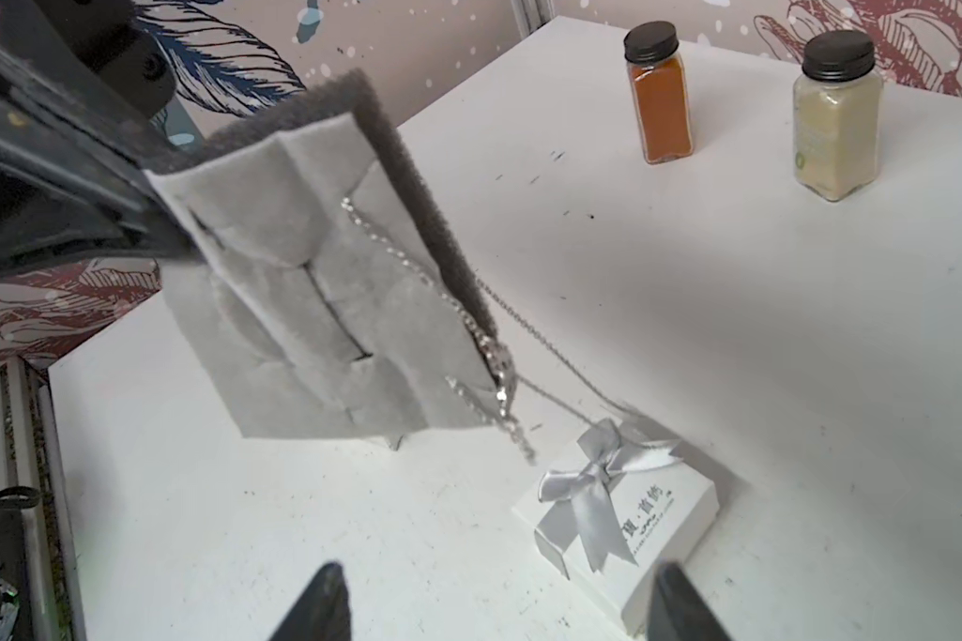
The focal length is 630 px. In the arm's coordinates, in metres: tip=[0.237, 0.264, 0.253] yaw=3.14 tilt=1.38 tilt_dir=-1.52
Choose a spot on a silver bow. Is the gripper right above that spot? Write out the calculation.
Silver bow: pixel (604, 522)
Spot straight below the gripper: below the picture
Error right in the picture ≈ -0.001 m
Error up in the picture ≈ 0.121 m
Picture right, in the arm's axes = (cos(yaw), sin(yaw)) = (cos(3.14), sin(3.14)) = (-1.000, 0.002)
Picture up, in the arm's axes = (-sin(yaw), cos(yaw)) = (-0.002, -1.000)
Move = error right * picture right + error up * picture up = -0.001 * (-1.000, 0.002) + 0.121 * (-0.002, -1.000) = (0.001, -0.121) m
Target = tip + move = (0.237, 0.264) + (0.001, -0.121) = (0.238, 0.143) m
Length of the move = sqrt(0.001^2 + (-0.121)^2) = 0.121 m
Lined up (within 0.02 m)? 0.121 >= 0.02, so no
